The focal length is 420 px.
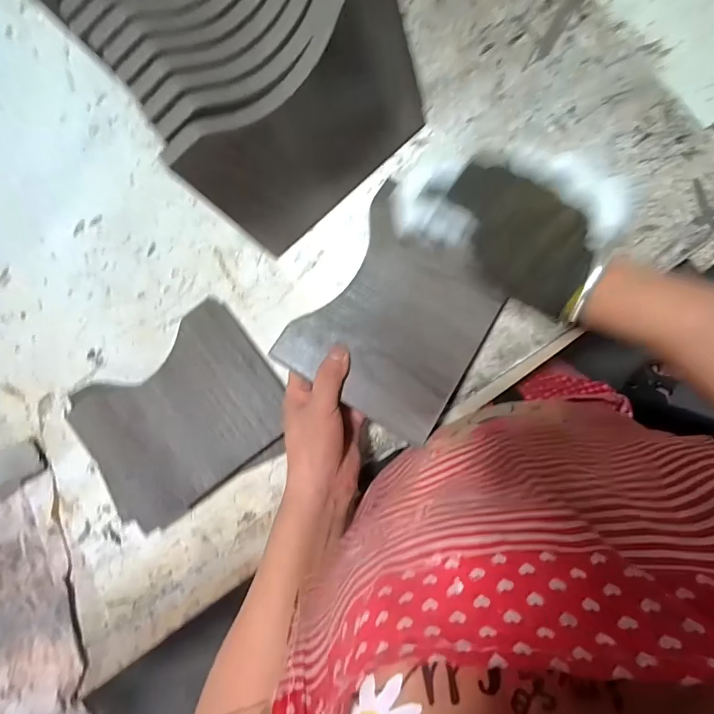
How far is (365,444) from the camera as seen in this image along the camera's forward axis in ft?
1.338

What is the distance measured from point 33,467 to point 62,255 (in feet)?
0.746

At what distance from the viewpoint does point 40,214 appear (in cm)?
46.2

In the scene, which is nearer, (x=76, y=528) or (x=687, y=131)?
(x=687, y=131)

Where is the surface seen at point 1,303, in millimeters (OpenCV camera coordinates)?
(-390, -59, 470)

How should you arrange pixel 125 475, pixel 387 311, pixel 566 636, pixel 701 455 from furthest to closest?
1. pixel 125 475
2. pixel 387 311
3. pixel 701 455
4. pixel 566 636

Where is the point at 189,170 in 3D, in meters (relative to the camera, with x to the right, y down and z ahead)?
(-0.115, -0.129, 0.291)

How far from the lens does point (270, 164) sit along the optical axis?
0.329m

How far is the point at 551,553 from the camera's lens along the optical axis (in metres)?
0.158

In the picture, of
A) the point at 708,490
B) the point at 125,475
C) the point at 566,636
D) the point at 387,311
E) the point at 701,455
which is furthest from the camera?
the point at 125,475

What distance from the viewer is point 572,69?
1.248 ft

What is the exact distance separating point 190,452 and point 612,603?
0.362 m

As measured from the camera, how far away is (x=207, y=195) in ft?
1.035

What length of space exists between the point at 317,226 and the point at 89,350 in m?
0.279

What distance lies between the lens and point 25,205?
1.519ft

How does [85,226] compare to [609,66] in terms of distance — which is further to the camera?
[85,226]

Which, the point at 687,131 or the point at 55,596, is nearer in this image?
the point at 687,131

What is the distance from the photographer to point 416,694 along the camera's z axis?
0.494 ft

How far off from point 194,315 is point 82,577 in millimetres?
329

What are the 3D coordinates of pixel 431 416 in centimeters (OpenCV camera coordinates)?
(6.1, 4.8, 34.3)

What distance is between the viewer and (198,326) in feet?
1.305

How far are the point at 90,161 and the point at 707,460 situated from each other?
571 millimetres

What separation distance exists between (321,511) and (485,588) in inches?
6.92
